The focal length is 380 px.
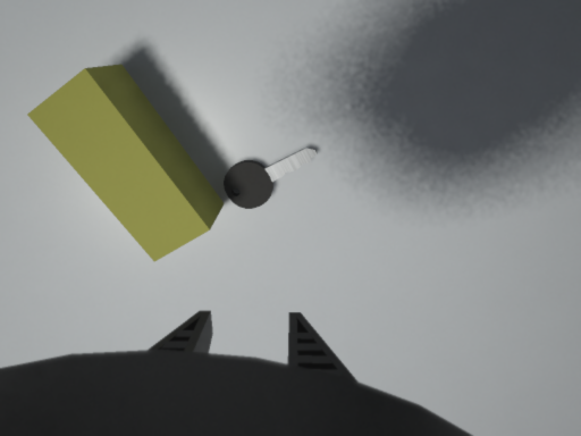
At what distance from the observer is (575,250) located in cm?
18.7

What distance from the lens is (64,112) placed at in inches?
5.64

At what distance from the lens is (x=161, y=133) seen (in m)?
0.164

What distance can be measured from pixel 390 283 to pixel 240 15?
14.4cm

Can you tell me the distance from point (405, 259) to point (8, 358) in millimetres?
247

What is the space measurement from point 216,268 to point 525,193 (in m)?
0.155

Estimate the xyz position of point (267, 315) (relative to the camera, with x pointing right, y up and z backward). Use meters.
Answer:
(-0.013, -0.054, -0.213)

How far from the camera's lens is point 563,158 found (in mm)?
169

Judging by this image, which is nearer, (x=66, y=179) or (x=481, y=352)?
(x=66, y=179)

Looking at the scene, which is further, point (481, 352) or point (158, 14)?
point (481, 352)

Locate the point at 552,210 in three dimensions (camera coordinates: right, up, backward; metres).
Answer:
(0.122, 0.003, -0.179)

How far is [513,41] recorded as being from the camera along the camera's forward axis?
0.496 feet

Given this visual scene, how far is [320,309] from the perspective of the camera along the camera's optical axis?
0.210 metres

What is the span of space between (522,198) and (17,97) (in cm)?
23.3

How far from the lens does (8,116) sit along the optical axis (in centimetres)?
17.5

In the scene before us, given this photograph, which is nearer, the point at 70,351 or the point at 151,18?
the point at 151,18

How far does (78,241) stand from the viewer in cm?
20.0
